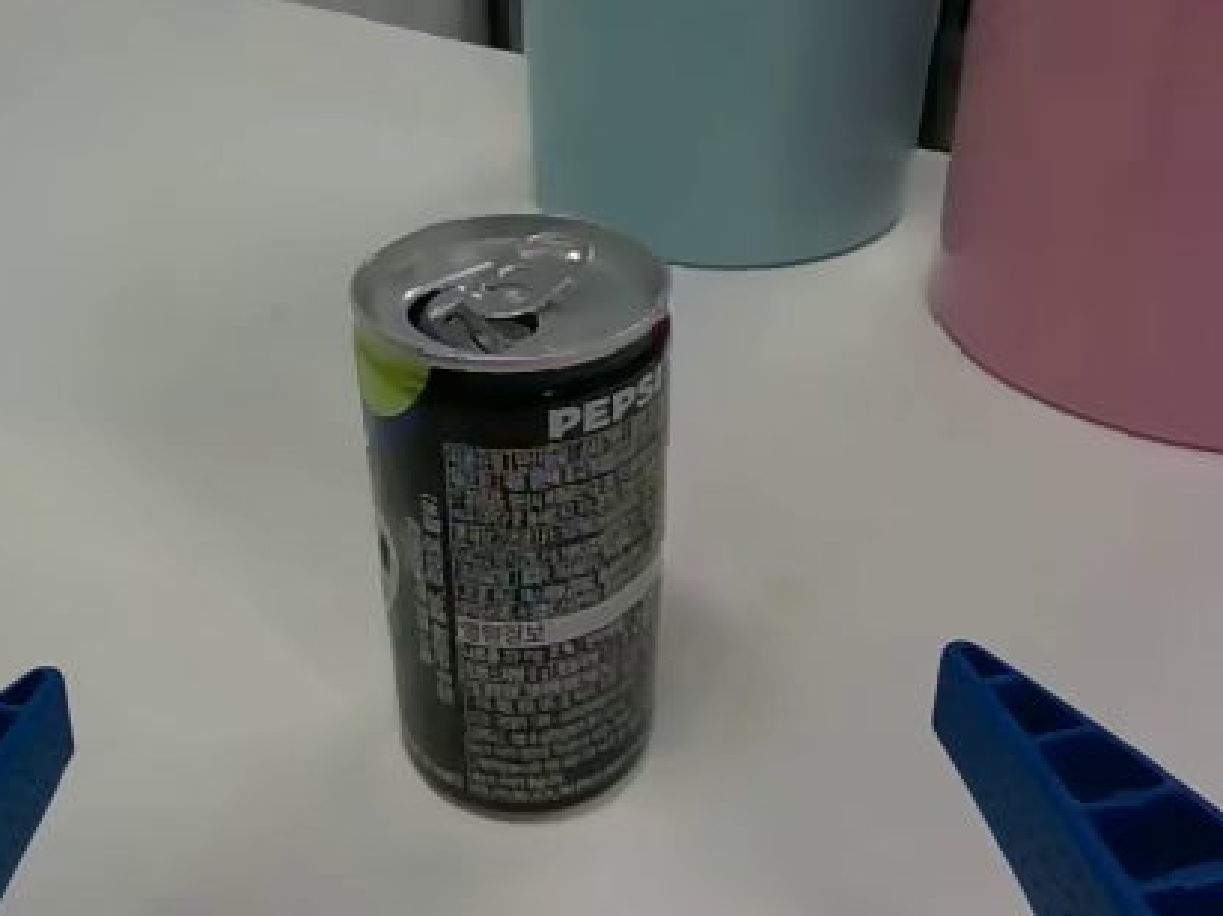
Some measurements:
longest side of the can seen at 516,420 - 11.1 centimeters
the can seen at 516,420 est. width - 4.9 centimeters
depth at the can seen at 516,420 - 17.5 centimeters
